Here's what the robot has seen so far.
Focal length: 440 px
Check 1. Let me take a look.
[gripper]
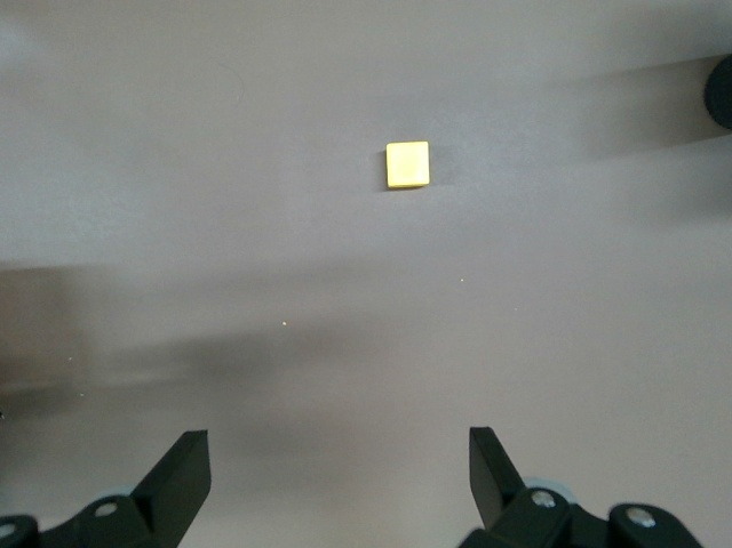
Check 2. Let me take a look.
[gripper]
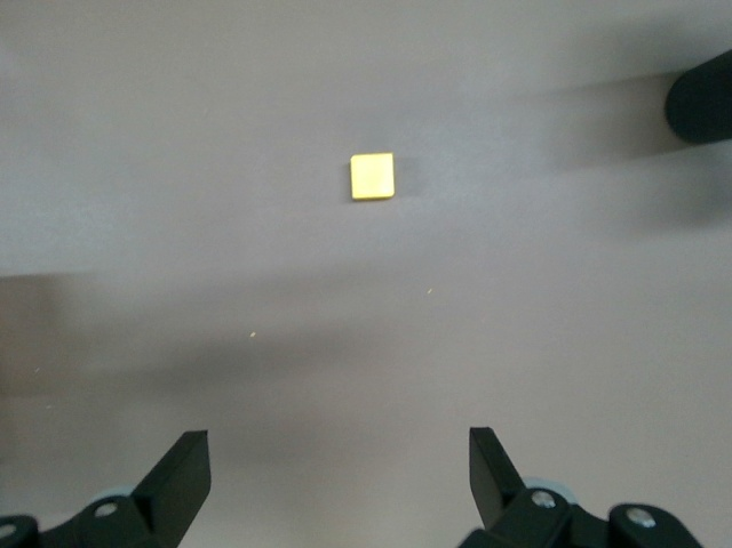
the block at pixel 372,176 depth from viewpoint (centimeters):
51.8
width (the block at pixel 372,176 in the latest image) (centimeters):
5.2
